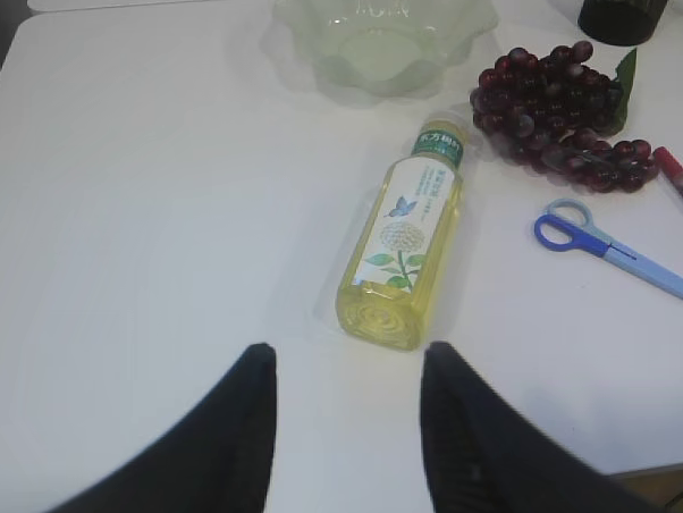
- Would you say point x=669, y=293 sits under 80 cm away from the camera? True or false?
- True.
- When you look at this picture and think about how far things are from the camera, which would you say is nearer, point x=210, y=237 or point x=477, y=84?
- The closer one is point x=210, y=237.
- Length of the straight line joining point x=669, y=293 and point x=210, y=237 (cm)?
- Roughly 35.3 cm in a straight line.
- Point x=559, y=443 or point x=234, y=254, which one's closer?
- Point x=559, y=443 is closer.
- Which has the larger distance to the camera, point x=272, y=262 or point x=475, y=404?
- Point x=272, y=262, I'd say.
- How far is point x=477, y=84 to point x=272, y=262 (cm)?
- 29.3 cm or so.
